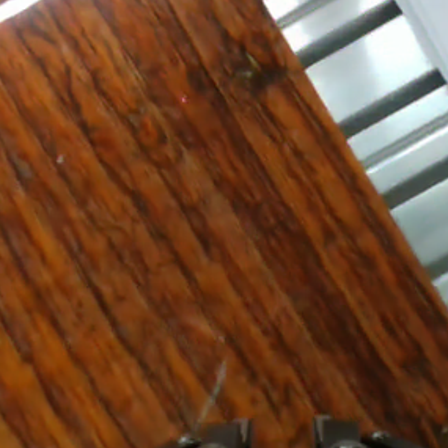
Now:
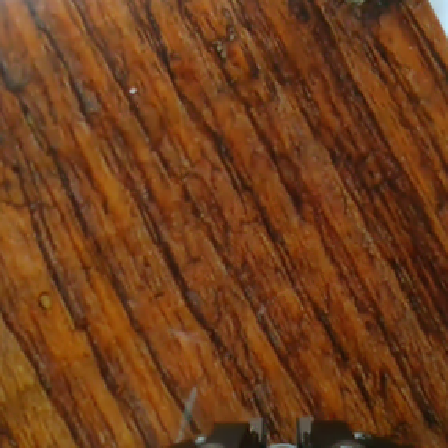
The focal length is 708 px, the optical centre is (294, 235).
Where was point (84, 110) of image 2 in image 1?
[19, 178]
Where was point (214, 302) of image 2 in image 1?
[140, 333]
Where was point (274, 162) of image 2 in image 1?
[184, 213]
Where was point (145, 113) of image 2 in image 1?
[72, 178]
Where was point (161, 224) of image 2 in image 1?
[90, 270]
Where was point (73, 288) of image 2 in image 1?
[18, 328]
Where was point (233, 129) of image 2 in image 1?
[148, 187]
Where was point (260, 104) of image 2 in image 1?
[169, 165]
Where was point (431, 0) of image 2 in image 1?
[307, 71]
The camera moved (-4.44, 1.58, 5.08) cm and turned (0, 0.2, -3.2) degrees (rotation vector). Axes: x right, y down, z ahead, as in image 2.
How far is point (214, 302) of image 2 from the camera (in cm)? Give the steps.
Match in image 1: (140, 333)
Lens distortion: small
Without the rotation = (140, 333) rotated by (0, -0.2, 3.2) degrees = (132, 324)
Shift in x = 132 - 214 = -82 px
Pixels from centre = 132 - 294 = -162 px
Depth = (focal length * move right - pixels from centre * move ahead) / shift = (708 * (-4.44) - (-162) * 5.08) / (-82) = (-3143.52 - (-822.96)) / (-82) = -2320.56 / (-82) = 28.3 cm
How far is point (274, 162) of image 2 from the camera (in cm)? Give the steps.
Match in image 1: (184, 213)
Lens distortion: small
Without the rotation = (184, 213) rotated by (0, -0.2, 3.2) degrees = (183, 207)
Shift in x = 183 - 274 = -91 px
Pixels from centre = 183 - 294 = -111 px
Depth = (focal length * move right - pixels from centre * move ahead) / shift = (708 * (-4.44) - (-111) * 5.08) / (-91) = (-3143.52 - (-563.88)) / (-91) = -2579.64 / (-91) = 28.3 cm
